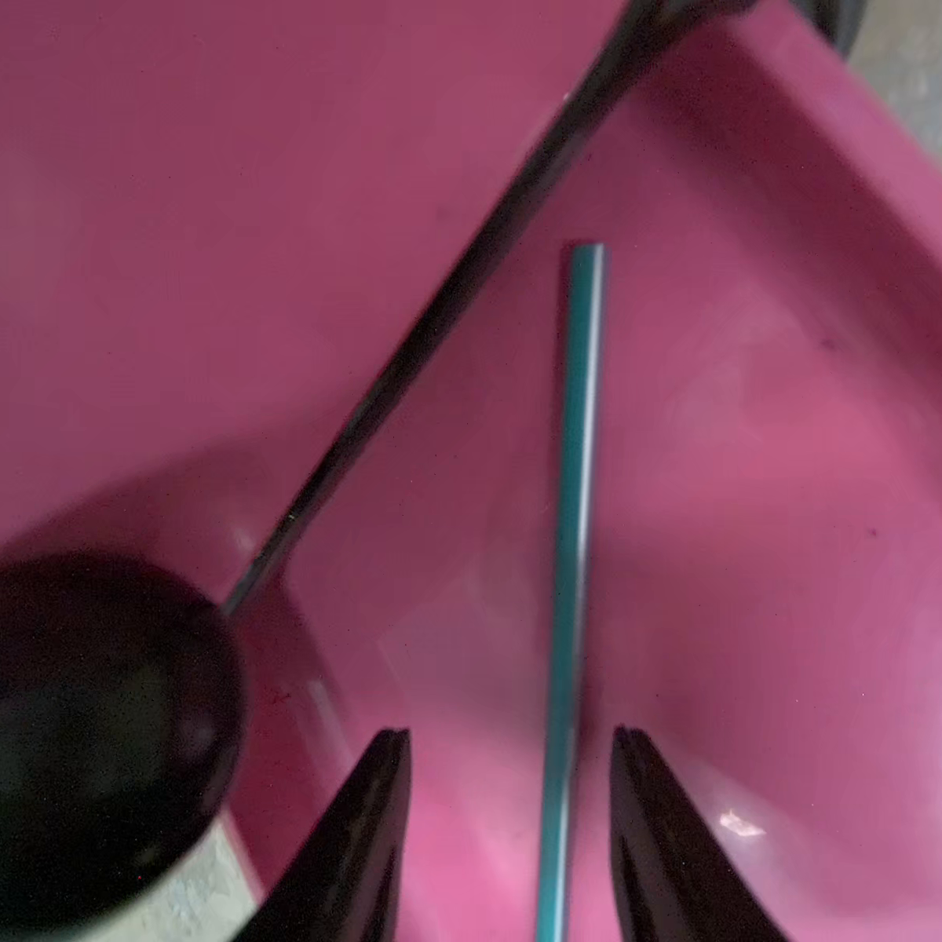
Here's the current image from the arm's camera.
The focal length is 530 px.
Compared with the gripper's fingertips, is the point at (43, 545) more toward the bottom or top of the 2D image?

top

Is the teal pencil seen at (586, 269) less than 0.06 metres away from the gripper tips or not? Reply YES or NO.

NO

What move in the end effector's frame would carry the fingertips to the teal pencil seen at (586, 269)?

0.013 metres to the right, 0.073 metres up, 0.041 metres forward

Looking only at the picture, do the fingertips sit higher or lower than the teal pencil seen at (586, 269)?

lower

